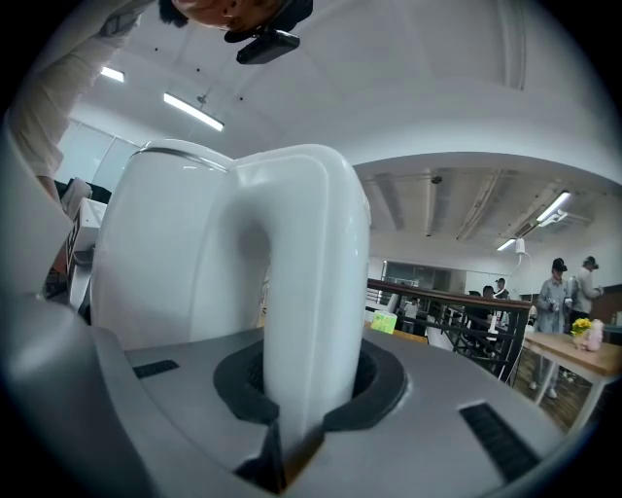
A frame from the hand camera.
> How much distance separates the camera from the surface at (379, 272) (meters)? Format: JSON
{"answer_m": 6.331}
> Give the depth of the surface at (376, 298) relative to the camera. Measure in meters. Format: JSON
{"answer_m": 6.290}
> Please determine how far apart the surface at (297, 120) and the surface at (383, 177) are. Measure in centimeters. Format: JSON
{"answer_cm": 251.4}
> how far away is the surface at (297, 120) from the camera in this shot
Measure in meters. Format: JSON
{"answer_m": 2.540}
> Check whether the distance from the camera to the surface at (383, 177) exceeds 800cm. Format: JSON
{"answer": false}
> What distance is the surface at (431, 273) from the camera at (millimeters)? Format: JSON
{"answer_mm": 5370}
